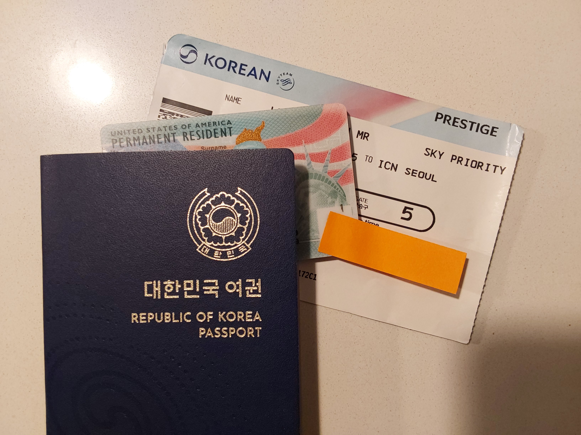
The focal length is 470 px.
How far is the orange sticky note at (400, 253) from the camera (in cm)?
16.8
